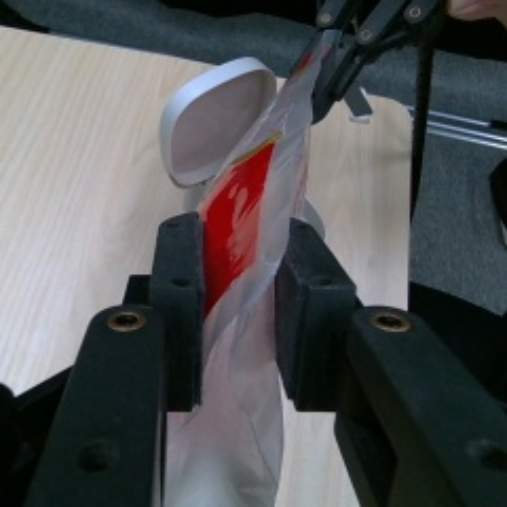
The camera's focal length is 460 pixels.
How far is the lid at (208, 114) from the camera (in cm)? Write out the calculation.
Real size ≈ 7.5 cm
Endpoints: (167, 169), (252, 59)
Size in pixels = √((252 - 167)² + (169 - 59)²) = 139 px
Distance from the camera = focal length × real size / size in pixels = 460 × 7.5 / 139 = 24.8 cm
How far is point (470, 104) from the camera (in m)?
1.281
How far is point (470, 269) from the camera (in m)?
1.063
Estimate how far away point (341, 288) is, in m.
0.084
